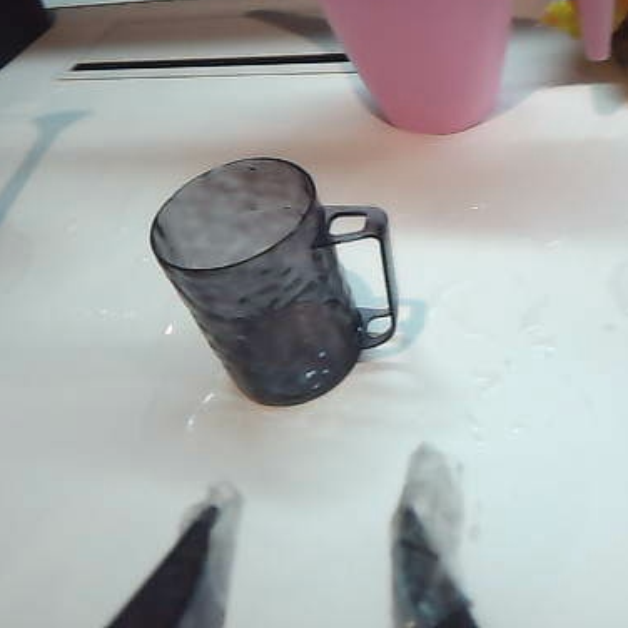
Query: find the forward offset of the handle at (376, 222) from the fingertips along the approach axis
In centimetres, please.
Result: 22.5 cm
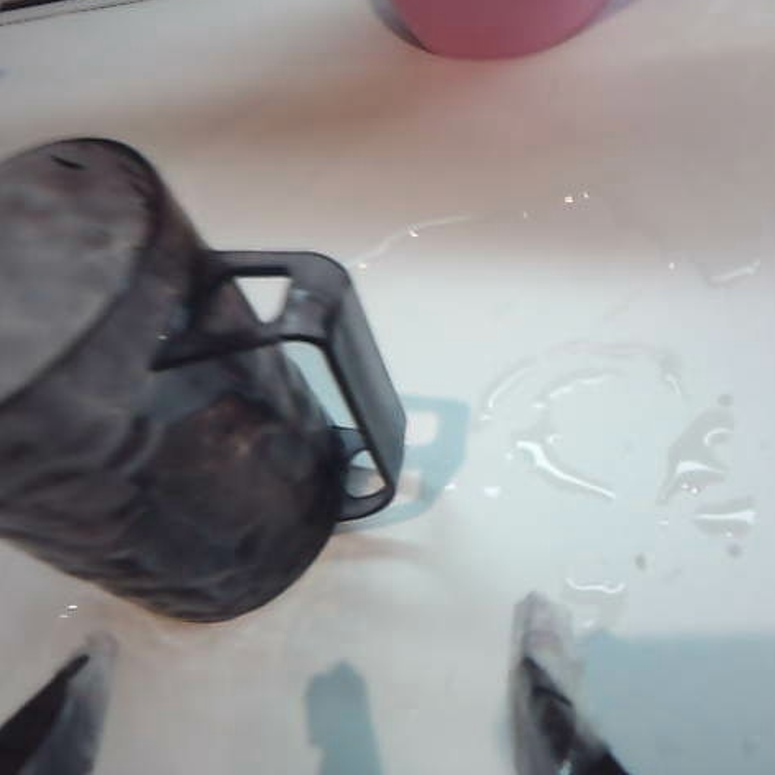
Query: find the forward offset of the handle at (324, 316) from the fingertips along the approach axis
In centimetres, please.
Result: 5.3 cm
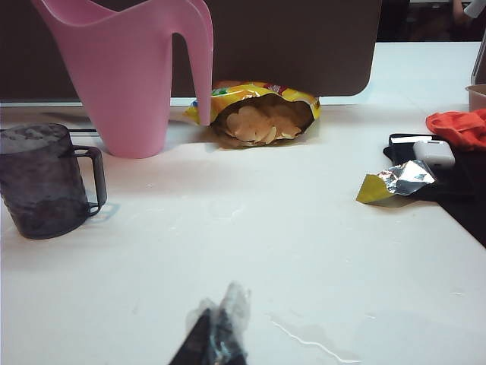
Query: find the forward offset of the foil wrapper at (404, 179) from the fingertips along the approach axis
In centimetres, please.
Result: 28.0 cm
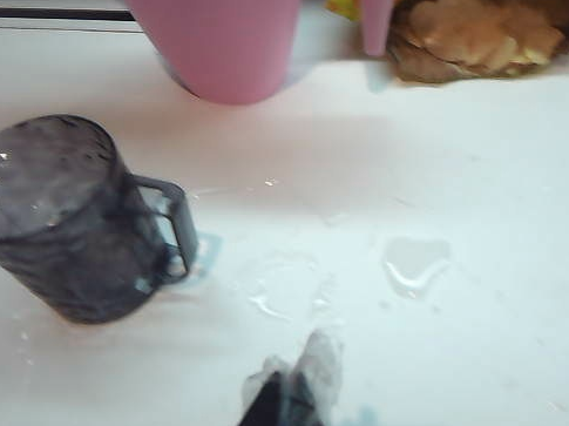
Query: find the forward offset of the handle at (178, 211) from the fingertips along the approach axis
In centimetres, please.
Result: 17.5 cm
